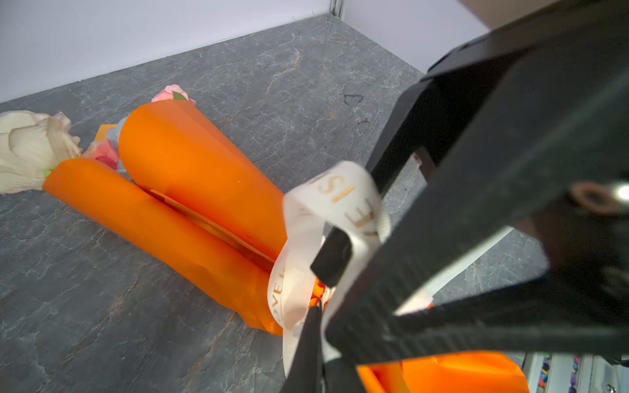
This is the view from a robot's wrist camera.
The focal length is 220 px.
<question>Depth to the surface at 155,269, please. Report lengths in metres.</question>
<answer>Depth: 0.241 metres.</answer>
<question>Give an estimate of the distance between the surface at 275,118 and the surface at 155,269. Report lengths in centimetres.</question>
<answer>They're about 27.0 centimetres apart.</answer>
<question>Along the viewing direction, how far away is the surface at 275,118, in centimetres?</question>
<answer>I'd estimate 38.8 centimetres.</answer>
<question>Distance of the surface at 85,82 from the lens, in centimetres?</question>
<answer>Looks like 36.3 centimetres.</answer>
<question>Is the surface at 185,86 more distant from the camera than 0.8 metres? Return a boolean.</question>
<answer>false</answer>
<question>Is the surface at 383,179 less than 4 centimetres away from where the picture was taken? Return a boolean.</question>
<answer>false</answer>
